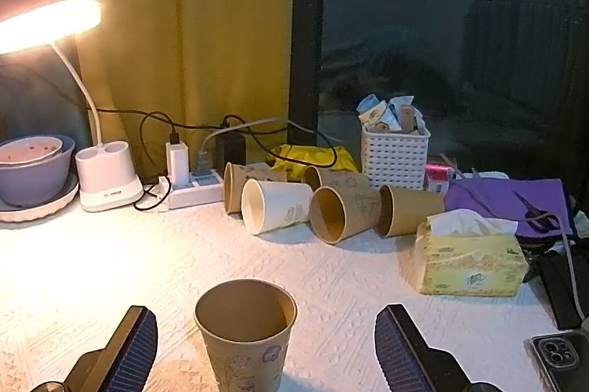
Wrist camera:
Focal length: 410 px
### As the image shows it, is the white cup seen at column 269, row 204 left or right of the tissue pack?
Left

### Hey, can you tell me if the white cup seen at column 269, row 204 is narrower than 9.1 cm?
Yes

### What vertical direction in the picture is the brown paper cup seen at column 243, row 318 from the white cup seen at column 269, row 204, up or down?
Down

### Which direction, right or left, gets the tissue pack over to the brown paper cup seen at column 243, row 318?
Left

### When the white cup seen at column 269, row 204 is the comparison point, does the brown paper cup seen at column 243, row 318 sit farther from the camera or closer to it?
Closer

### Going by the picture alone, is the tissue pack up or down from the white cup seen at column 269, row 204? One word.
Down

